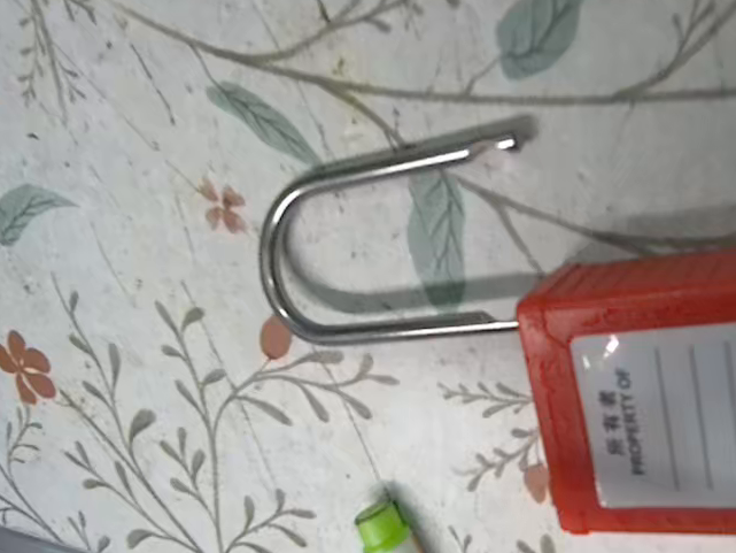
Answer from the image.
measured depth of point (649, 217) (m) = 0.121
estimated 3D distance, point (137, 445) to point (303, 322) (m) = 0.069
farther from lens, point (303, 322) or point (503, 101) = point (303, 322)
